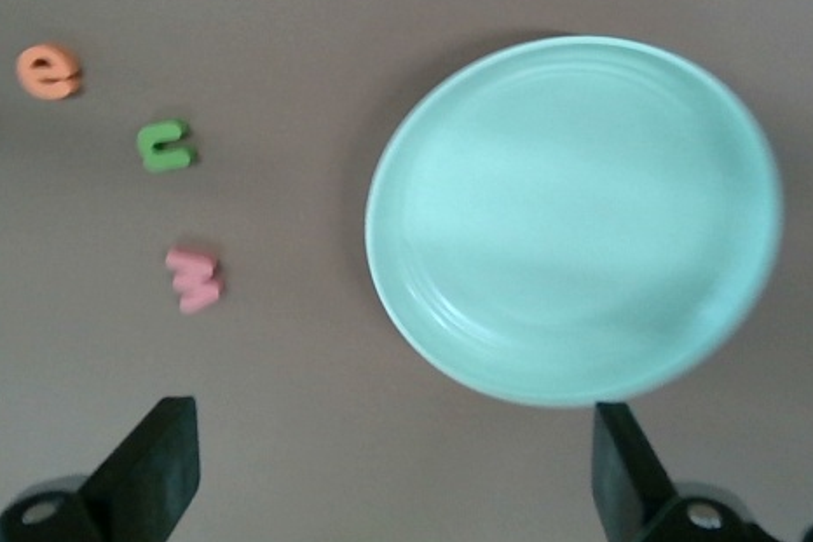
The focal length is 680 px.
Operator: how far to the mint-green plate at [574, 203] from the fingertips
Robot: approx. 20.0 centimeters
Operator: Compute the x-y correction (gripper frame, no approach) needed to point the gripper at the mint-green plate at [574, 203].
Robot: right: 7.8 centimeters, then up: 2.3 centimeters
